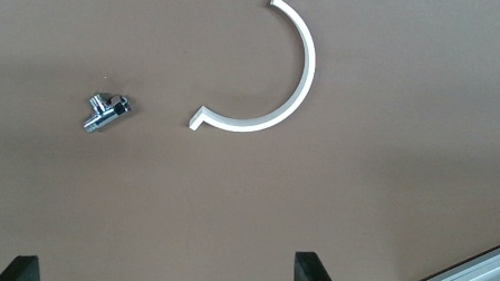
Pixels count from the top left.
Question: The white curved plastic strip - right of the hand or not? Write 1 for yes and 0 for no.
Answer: 1

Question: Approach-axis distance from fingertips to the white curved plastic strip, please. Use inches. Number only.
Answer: 13.6

